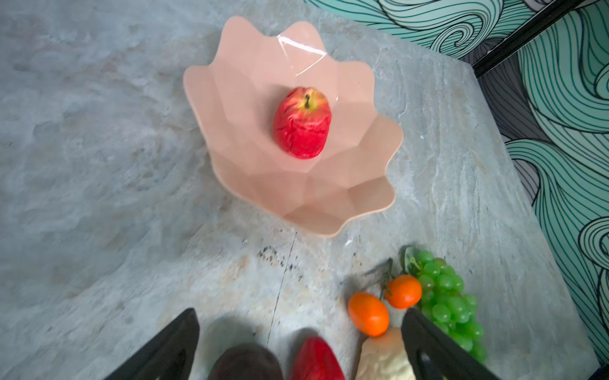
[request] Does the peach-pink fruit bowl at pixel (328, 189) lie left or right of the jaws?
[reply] Relative to the gripper, the peach-pink fruit bowl at pixel (328, 189) is on the right.
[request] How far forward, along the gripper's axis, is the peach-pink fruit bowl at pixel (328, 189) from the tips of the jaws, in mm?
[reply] The forward offset of the peach-pink fruit bowl at pixel (328, 189) from the gripper's fingertips along the approach axis is 182 millimeters.
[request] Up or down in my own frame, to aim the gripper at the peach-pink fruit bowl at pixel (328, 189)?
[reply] To aim directly at the peach-pink fruit bowl at pixel (328, 189), the end effector must shift, in its own frame, down.
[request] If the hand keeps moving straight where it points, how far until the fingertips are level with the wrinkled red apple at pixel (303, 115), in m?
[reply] Moving straight along its axis, the tool tip reaches the level of the wrinkled red apple at pixel (303, 115) after 0.176 meters.
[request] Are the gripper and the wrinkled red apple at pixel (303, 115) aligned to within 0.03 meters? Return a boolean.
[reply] False
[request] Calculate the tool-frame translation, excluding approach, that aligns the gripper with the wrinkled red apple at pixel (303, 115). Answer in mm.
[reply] The alignment correction needed for the wrinkled red apple at pixel (303, 115) in the gripper's own frame is 6 millimeters right and 57 millimeters up.
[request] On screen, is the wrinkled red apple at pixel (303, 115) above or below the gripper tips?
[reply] The wrinkled red apple at pixel (303, 115) appears above the gripper tips in the image.
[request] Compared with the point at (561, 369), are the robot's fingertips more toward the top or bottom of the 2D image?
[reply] The robot's fingertips are closer to the top edge than the point at (561, 369).
